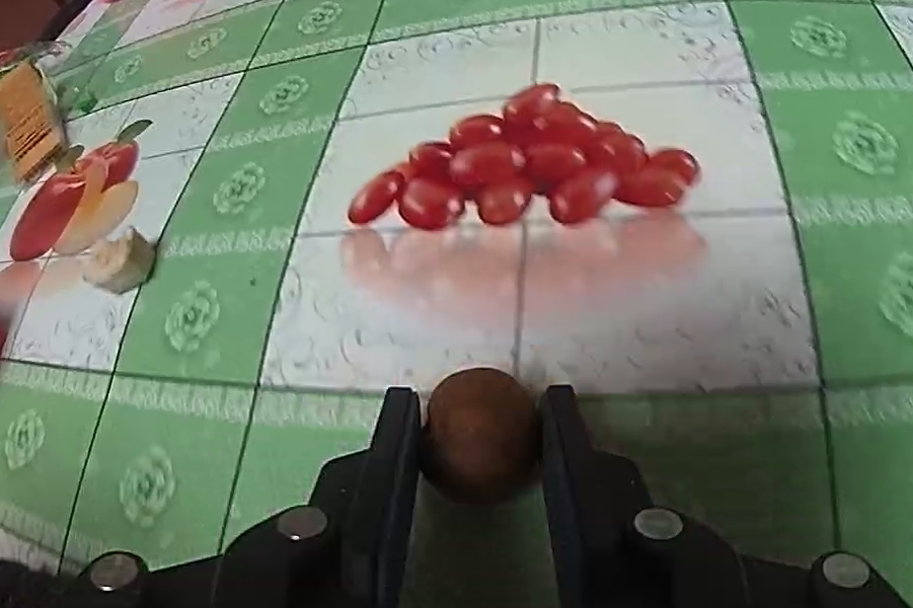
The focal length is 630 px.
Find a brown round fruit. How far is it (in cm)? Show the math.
Location: (478, 453)
Edge pixels: (473, 502), (491, 369)
Apparent size = √((491 - 473)² + (502 - 369)²) = 134 px
Real size ≈ 2.6 cm
Distance from the camera = focal length × real size / apparent size = 630 × 2.6 / 134 = 12.2 cm
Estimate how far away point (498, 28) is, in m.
0.214
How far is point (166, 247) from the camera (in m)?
0.192
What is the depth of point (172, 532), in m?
0.131
